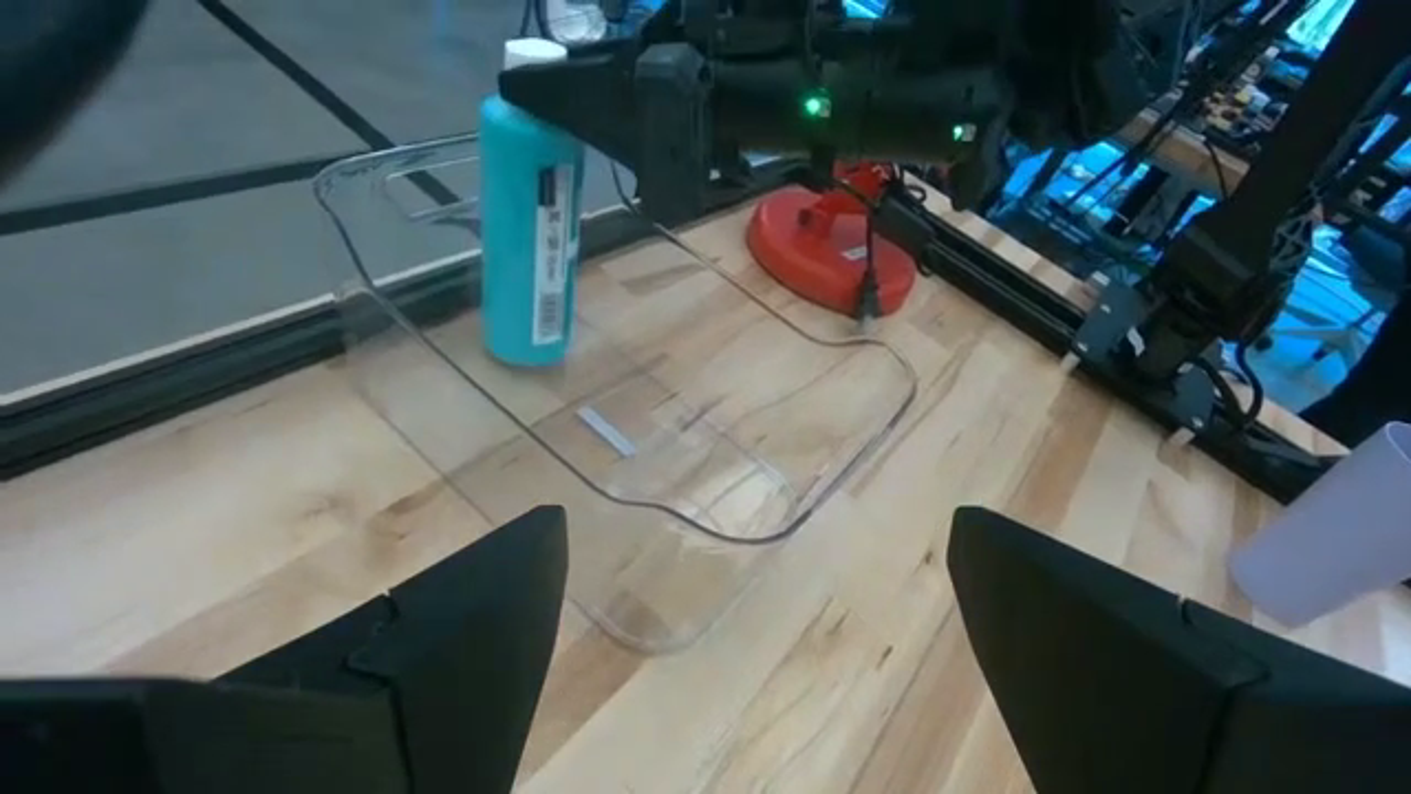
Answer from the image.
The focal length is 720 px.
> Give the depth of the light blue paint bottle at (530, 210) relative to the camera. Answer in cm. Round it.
34 cm
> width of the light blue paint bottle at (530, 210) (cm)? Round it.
5 cm
